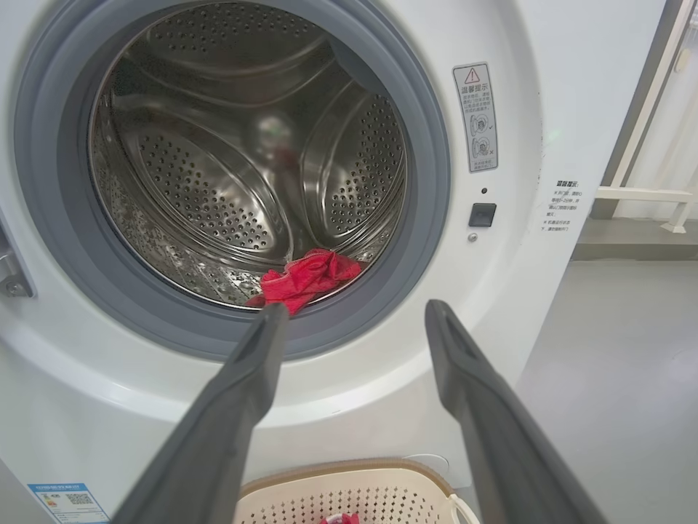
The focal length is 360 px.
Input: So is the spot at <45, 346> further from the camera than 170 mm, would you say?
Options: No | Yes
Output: Yes
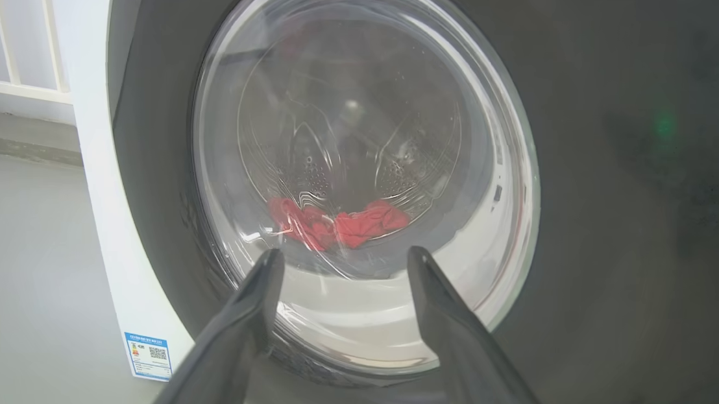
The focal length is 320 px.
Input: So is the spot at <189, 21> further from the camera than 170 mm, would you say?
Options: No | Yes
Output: Yes
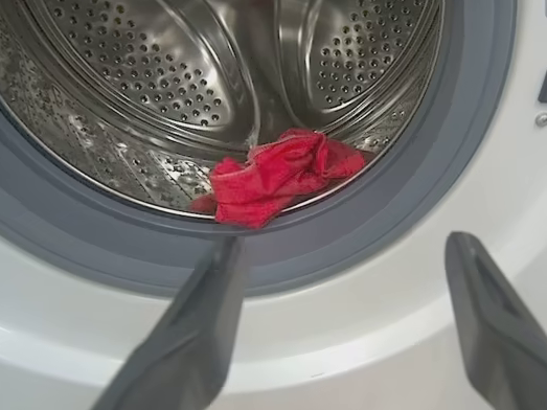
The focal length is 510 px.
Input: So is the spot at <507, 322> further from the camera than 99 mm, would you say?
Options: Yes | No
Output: No
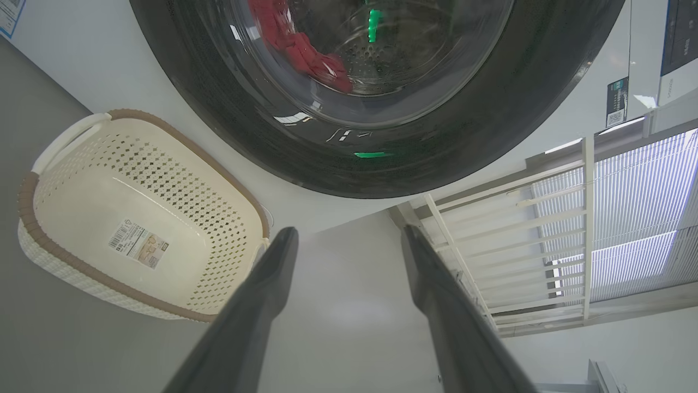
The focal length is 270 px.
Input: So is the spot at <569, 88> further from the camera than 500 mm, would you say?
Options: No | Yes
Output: No
